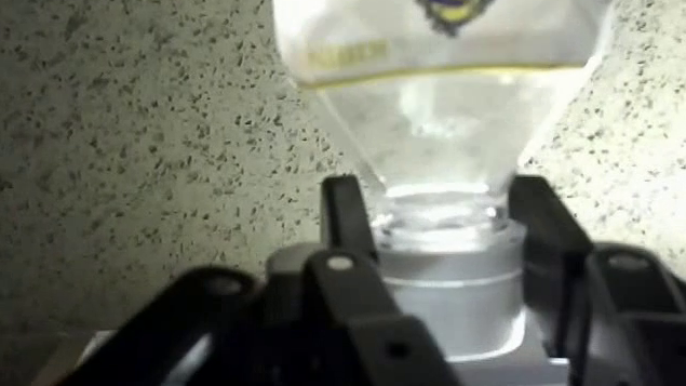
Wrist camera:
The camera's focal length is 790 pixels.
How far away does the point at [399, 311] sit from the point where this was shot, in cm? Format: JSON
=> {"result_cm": 11.5}
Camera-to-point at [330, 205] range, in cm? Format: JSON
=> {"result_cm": 15.6}
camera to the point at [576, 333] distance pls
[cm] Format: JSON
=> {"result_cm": 13.7}
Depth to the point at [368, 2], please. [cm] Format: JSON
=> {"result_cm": 14.9}
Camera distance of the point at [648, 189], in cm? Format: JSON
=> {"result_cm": 44.9}
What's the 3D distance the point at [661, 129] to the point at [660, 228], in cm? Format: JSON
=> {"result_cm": 5.5}
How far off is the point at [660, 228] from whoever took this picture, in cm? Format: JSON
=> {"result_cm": 45.2}
